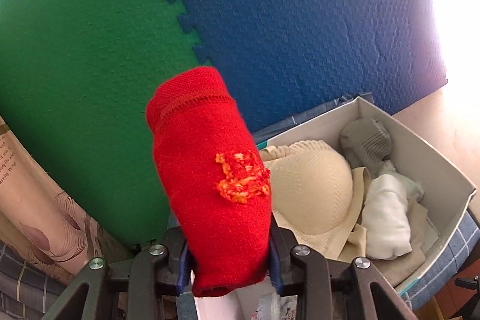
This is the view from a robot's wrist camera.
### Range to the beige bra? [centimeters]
about 20.7 centimetres

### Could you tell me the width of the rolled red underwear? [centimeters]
about 4.5 centimetres

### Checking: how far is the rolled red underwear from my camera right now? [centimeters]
about 8.2 centimetres

